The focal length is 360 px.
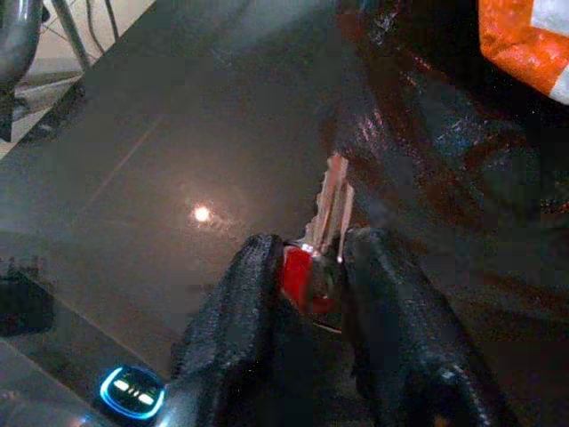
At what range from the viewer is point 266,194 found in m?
0.16

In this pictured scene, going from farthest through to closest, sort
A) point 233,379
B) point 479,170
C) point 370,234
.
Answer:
1. point 479,170
2. point 370,234
3. point 233,379

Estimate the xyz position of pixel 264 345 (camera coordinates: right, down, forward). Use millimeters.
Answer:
(-4, 24, 63)

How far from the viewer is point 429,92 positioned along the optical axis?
0.17 meters

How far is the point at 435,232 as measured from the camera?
0.507 feet

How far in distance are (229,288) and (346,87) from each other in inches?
5.25

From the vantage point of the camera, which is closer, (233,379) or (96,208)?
(233,379)

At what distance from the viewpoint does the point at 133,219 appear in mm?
165

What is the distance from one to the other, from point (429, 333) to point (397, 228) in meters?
0.10

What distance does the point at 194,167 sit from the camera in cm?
17.0

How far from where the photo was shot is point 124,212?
0.546ft

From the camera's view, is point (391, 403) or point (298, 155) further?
point (298, 155)

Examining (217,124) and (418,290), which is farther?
(217,124)

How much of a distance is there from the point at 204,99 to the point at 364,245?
0.12 metres

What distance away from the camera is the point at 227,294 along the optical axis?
0.07 metres

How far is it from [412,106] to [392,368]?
0.14 m

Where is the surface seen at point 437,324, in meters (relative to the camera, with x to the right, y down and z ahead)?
(0.027, 0.021, 0.064)

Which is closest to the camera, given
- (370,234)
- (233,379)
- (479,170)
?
(233,379)

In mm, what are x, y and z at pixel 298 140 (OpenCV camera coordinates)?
(6, -33, 170)

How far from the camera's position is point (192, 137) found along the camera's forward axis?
0.17m

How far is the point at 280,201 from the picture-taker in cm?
16.2

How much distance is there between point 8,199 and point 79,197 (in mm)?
35

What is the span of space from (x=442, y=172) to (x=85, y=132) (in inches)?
6.78
